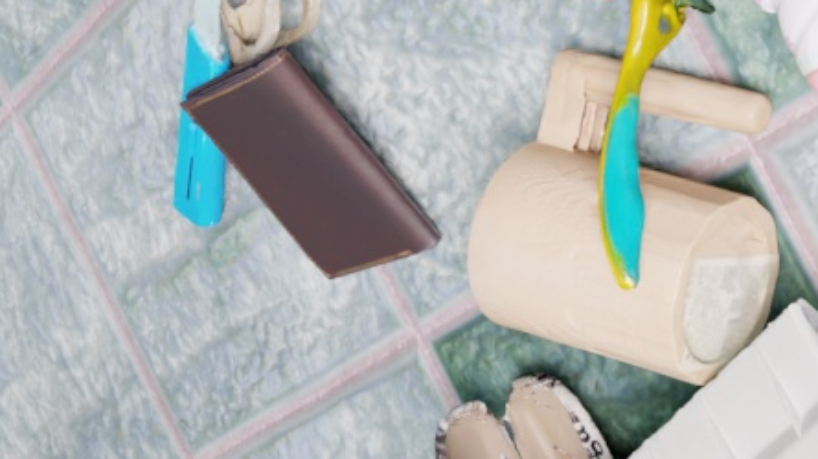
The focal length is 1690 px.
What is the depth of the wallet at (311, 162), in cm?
83.5
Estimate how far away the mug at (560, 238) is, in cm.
70.1
